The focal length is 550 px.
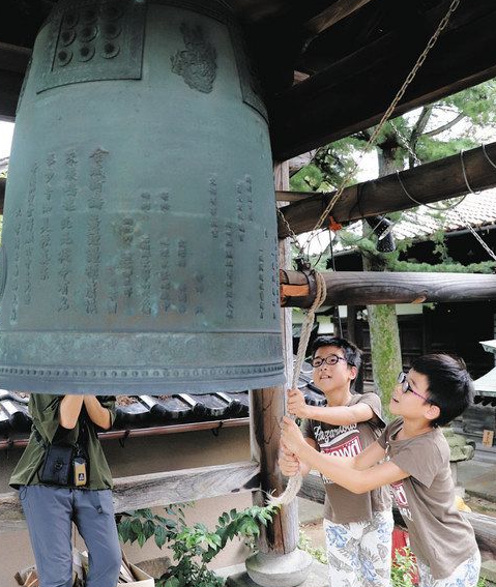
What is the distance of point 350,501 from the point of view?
9.32 ft

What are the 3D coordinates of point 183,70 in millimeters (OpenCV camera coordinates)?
(-184, -639, 1598)

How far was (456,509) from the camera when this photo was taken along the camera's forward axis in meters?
2.46

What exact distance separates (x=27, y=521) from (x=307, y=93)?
259 centimetres

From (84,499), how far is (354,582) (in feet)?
4.83

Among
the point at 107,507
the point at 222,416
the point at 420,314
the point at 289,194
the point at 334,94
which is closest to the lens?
the point at 334,94

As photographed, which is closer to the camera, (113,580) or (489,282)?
(113,580)

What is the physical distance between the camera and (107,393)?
1337 mm

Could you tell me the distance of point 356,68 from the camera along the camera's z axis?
241 cm

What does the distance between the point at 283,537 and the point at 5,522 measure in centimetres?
194

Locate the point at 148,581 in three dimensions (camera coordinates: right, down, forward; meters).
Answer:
(-0.58, 1.68, 3.21)

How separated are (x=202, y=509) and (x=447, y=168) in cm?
411

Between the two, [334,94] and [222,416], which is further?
[222,416]

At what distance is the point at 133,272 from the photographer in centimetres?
141

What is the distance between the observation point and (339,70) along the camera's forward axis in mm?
2486

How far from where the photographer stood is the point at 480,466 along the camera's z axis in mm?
11501

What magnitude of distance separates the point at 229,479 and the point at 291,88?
263 cm

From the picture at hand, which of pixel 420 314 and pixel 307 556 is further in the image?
pixel 420 314

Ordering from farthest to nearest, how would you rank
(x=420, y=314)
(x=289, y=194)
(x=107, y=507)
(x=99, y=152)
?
(x=420, y=314), (x=289, y=194), (x=107, y=507), (x=99, y=152)

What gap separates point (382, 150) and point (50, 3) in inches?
261

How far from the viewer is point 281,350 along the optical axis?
176 cm

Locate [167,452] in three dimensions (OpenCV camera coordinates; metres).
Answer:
(-0.77, 1.52, 5.26)

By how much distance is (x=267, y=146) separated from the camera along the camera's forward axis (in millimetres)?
1829
